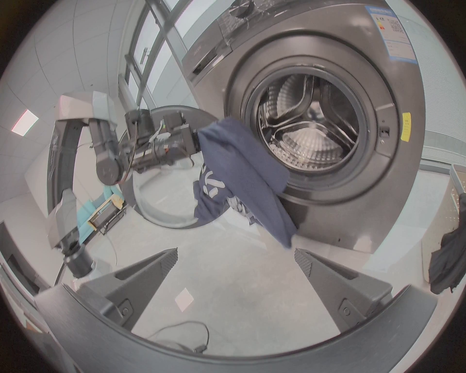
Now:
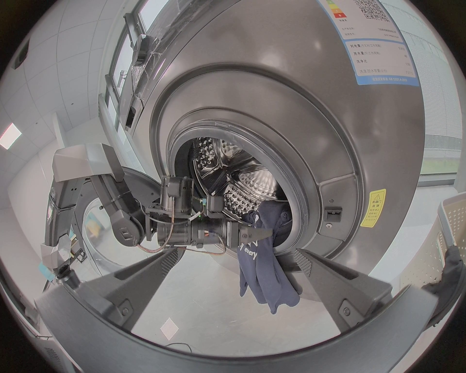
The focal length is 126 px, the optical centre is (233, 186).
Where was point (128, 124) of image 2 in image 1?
[196, 72]
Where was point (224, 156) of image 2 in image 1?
[270, 116]
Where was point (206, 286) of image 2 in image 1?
[246, 243]
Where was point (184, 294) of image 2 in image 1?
[222, 252]
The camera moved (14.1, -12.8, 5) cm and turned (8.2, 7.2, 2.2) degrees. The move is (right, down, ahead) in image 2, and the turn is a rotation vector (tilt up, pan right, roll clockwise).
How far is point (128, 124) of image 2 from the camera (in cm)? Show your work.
Match in image 1: (196, 72)
Lens distortion: too large to triangulate
Estimated depth ≈ 28.5 cm
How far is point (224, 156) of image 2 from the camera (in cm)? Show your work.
Match in image 1: (270, 116)
Lens distortion: too large to triangulate
Estimated depth ≈ 59.1 cm
